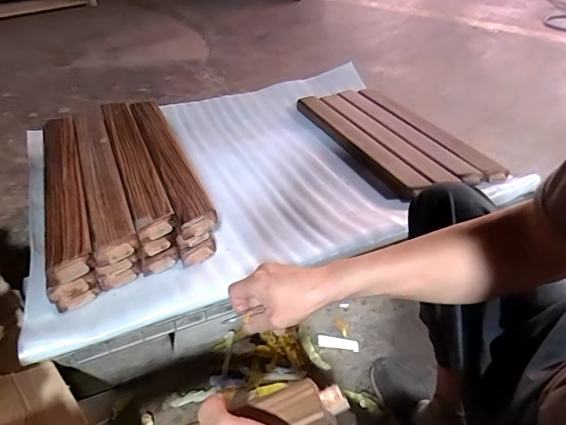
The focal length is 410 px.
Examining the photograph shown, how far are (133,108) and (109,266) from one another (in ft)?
2.28

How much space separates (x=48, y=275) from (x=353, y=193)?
749mm

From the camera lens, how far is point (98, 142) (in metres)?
1.14

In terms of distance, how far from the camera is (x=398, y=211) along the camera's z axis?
1.04 meters

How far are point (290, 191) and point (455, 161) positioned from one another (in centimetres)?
50.7

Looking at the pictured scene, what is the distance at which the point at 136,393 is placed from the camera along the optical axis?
846 mm

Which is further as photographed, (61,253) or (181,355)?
(181,355)

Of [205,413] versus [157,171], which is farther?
[157,171]

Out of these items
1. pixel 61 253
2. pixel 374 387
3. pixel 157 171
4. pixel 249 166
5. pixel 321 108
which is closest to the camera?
pixel 61 253

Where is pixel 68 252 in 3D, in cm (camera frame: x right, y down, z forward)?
(-39.7, 7.3, 76.1)

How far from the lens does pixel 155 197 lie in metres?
0.91

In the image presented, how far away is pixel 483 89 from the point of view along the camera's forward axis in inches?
86.28

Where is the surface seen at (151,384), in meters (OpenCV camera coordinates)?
(-0.276, 0.360, 0.860)

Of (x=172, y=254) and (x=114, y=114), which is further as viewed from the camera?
(x=114, y=114)

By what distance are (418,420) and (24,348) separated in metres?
0.68

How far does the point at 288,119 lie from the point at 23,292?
103.4cm

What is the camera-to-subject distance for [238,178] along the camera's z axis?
116.0 centimetres

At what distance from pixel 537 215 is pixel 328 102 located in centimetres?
128.2

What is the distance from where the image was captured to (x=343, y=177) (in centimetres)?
119.8

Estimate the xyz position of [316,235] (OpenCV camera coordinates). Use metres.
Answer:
(0.079, 0.053, 0.957)

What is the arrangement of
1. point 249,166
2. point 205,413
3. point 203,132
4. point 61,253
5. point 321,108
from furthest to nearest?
1. point 321,108
2. point 203,132
3. point 249,166
4. point 61,253
5. point 205,413

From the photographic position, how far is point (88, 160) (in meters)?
1.03

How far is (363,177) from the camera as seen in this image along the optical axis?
118.3 cm
